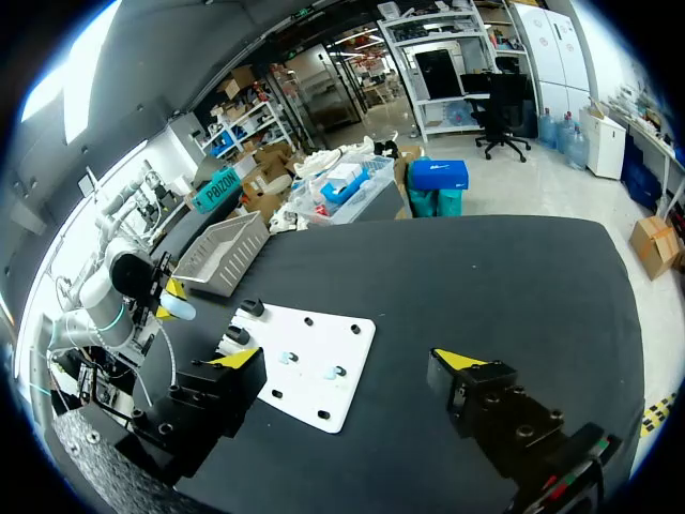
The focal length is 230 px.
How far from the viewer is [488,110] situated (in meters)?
1.566

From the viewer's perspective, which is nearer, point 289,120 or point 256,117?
point 289,120

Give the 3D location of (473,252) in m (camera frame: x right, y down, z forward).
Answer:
(0.196, -0.026, 0.310)

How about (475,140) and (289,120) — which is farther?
(289,120)

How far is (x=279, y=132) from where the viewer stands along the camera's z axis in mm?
3058

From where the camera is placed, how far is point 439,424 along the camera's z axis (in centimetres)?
18.4

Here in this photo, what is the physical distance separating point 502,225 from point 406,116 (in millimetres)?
4544

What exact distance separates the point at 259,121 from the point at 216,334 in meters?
3.899

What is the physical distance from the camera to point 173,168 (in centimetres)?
332.2

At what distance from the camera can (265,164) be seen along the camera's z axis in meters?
2.607

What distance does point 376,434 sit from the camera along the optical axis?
0.667ft

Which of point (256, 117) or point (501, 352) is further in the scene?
point (256, 117)

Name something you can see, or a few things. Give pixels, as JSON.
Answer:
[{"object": "grey crate", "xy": [223, 252]}]

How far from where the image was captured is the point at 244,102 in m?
2.659

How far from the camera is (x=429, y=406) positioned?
0.203 meters

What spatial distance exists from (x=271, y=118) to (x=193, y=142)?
227.2 cm

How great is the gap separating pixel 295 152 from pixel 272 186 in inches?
48.04

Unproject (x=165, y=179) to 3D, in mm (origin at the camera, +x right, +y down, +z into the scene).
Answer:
(-3663, -1805, 3181)
